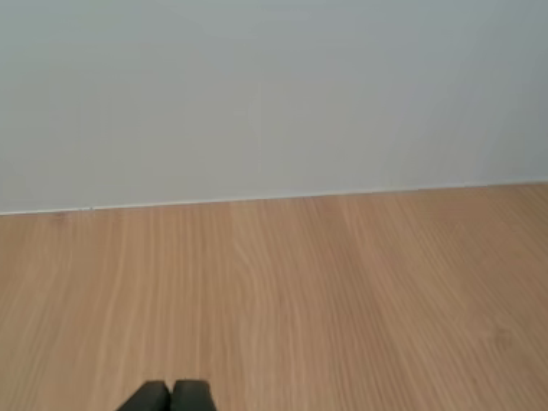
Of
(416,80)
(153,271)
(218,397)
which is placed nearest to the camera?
(218,397)

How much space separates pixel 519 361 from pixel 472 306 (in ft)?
0.15

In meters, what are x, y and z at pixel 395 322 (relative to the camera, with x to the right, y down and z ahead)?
(0.070, 0.068, 0.323)

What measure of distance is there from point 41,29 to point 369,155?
24.6cm

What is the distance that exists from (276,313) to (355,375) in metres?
0.06

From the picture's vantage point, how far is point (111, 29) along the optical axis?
14.23 inches

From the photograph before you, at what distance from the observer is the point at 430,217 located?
422 millimetres

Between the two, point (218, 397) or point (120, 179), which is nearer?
point (218, 397)

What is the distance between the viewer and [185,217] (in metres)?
0.42

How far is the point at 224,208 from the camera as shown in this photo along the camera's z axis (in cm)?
43.2

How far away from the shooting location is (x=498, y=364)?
29.4 cm

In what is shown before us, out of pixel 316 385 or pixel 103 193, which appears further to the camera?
pixel 103 193

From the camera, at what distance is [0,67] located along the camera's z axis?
364 millimetres

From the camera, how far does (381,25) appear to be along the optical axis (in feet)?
1.26

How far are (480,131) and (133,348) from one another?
0.30 meters

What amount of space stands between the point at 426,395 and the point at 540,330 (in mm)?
87

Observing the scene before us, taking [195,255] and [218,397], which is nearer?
[218,397]

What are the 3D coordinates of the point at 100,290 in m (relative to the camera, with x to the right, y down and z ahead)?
(-0.110, 0.054, 0.345)

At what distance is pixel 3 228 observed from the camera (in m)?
0.41

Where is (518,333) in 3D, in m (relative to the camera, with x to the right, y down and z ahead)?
(0.136, 0.072, 0.315)

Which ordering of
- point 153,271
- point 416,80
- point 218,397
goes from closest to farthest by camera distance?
point 218,397
point 153,271
point 416,80

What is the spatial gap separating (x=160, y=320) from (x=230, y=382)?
0.06 meters

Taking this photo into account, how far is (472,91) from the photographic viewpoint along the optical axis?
1.374 ft
